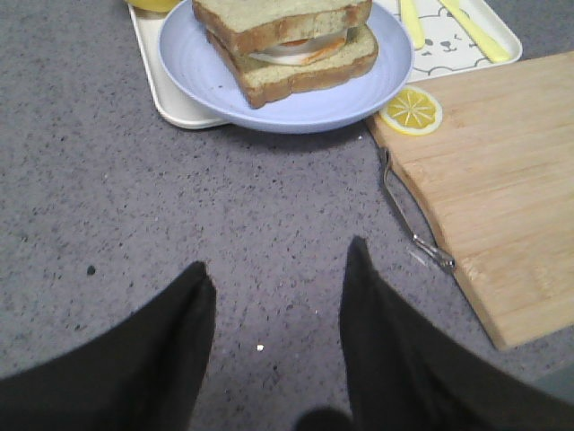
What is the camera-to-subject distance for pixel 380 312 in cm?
9.6

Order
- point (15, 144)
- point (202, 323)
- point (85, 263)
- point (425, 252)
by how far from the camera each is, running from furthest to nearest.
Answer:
point (15, 144), point (425, 252), point (85, 263), point (202, 323)

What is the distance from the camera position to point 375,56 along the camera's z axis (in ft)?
1.289

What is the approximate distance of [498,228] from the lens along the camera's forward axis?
0.336 m

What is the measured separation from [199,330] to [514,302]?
10.57 inches

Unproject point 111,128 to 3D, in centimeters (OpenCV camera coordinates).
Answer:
(-14.8, -5.6, 37.1)

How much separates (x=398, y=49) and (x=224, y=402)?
322 millimetres

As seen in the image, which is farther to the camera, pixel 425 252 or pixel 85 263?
pixel 425 252

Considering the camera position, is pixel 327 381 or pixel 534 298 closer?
pixel 327 381

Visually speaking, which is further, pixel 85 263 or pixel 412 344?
pixel 85 263

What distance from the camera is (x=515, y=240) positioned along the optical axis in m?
0.333

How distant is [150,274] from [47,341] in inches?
2.83

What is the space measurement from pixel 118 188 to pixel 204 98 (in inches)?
3.84

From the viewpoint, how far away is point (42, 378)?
0.065 meters

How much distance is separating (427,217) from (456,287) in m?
0.055

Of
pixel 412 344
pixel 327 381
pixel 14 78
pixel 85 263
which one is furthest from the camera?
pixel 14 78

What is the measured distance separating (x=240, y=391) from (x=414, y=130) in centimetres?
24.7

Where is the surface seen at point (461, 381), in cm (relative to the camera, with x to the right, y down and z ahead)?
(2.7, 2.9, 6.9)

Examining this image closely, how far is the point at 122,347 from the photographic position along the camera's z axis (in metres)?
0.076

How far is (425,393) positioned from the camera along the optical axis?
7.2cm

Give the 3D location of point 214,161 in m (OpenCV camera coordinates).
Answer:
(-0.060, -0.028, 0.363)

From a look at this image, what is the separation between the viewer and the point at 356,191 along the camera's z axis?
1.175 ft

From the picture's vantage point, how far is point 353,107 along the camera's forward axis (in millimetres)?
371
